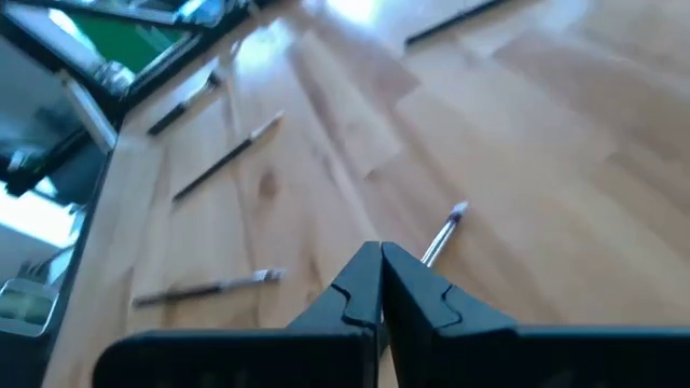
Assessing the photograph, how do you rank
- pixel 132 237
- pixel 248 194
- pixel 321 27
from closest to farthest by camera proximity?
pixel 248 194
pixel 132 237
pixel 321 27

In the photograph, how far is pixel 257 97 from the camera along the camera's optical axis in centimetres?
40.2

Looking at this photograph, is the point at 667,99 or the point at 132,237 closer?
the point at 667,99

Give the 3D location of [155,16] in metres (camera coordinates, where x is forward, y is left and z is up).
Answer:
(0.555, 0.311, 0.288)

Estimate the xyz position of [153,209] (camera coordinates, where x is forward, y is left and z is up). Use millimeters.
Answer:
(372, 210, -14)

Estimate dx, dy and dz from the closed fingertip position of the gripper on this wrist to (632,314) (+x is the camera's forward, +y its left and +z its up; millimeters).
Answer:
(22, -96, -26)

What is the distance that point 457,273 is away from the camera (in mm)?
173

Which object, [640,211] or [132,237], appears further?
[132,237]

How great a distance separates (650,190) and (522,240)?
5.7cm

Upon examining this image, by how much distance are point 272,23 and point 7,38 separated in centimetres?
37.7

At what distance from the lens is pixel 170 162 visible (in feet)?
1.373

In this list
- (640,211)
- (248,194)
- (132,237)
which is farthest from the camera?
(132,237)

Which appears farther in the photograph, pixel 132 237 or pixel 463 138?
pixel 132 237

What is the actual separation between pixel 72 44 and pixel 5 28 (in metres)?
0.075

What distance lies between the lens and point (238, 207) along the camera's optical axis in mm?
298

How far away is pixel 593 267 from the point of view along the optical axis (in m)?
0.146

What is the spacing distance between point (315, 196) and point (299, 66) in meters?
0.204

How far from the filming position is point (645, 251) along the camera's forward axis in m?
0.140

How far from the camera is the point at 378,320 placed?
6.5 cm

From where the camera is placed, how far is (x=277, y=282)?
227 millimetres

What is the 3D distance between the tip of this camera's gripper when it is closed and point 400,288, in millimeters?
30

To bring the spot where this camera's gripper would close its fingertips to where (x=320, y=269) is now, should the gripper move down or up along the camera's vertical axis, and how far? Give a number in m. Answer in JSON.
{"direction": "down", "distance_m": 0.027}

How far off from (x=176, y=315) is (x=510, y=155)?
25.3cm

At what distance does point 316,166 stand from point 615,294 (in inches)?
7.91

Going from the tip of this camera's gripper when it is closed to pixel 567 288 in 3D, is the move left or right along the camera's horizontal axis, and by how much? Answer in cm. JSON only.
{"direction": "right", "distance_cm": 8.1}

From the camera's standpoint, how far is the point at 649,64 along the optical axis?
18.6 cm

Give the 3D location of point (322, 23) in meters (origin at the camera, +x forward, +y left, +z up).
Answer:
(0.430, 0.033, 0.214)
